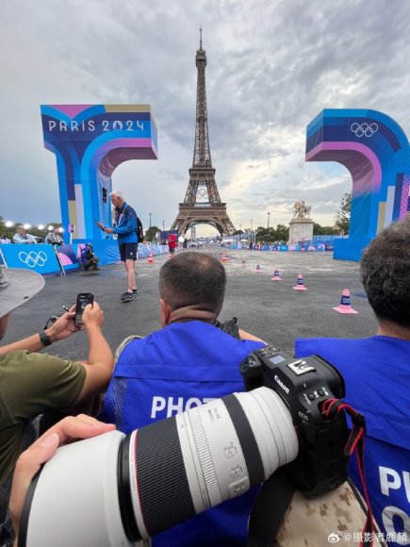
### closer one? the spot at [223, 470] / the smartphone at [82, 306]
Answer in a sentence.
It looks like the spot at [223, 470] is nearer.

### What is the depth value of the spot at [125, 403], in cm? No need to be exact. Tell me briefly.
Estimated at 72 centimetres.

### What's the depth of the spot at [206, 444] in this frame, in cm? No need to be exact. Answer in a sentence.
I'd estimate 52 centimetres.

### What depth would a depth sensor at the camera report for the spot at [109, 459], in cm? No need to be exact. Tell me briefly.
Around 48 centimetres.

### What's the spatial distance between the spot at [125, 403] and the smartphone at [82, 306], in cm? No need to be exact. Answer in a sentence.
I'd say 55 centimetres.

